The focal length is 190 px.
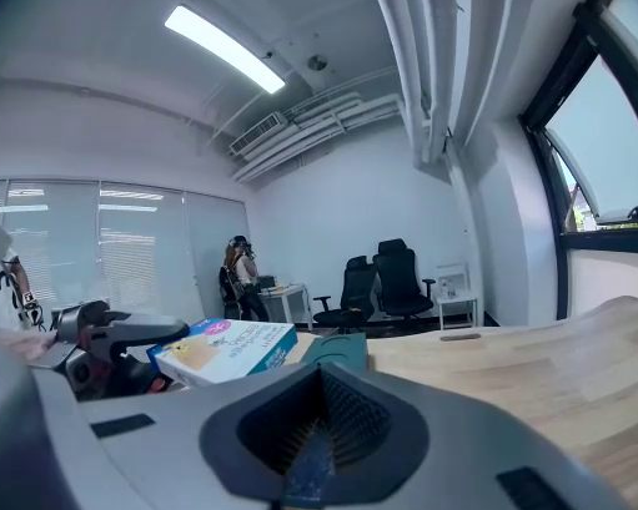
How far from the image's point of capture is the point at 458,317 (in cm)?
194.1

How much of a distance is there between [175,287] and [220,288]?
0.605 metres

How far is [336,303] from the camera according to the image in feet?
8.922

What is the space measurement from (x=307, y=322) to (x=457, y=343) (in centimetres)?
271.7

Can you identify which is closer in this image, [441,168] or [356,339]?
[356,339]

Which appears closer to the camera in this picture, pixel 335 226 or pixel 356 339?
pixel 356 339

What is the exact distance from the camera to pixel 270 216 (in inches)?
128.20

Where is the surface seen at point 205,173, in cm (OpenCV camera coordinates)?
(-183.3, -134.3, 271.2)

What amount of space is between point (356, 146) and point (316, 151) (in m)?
0.667

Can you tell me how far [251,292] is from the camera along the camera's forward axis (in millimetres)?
2345

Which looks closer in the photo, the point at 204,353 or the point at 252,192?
the point at 204,353

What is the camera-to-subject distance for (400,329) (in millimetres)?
2098

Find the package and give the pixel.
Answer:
[229,348]

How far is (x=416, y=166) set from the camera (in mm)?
2168

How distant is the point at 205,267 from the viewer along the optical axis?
247.2 cm

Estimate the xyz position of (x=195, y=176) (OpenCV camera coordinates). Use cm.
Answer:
(-190.5, -124.8, 255.0)

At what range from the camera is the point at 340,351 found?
1.342ft

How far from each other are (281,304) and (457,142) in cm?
330.6
